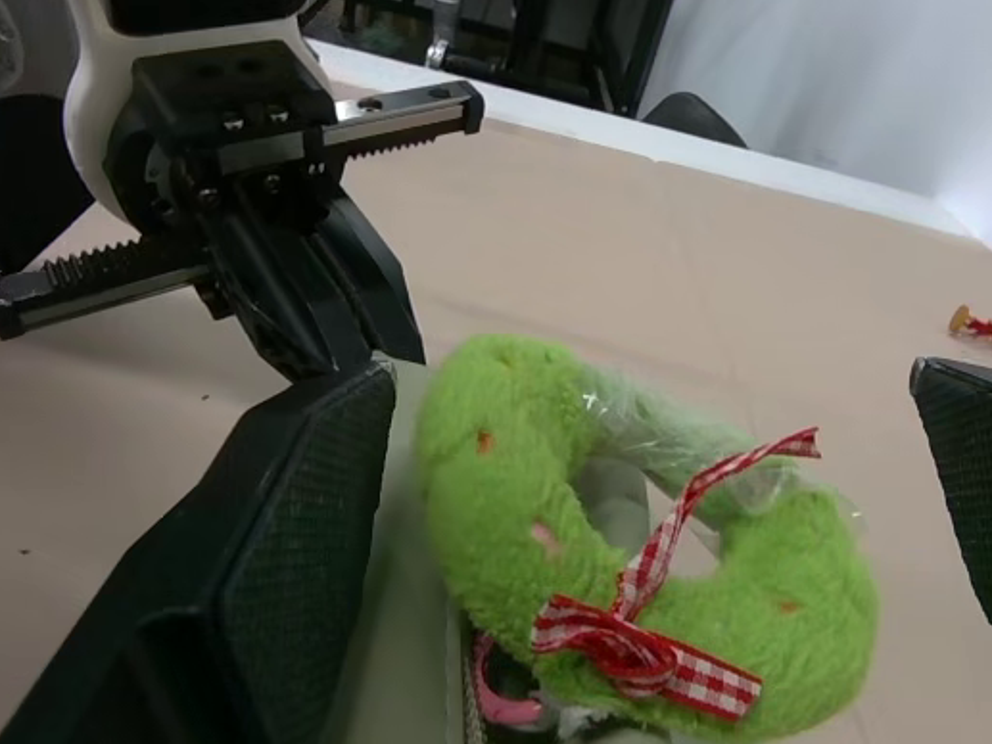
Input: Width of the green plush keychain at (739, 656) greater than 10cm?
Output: no
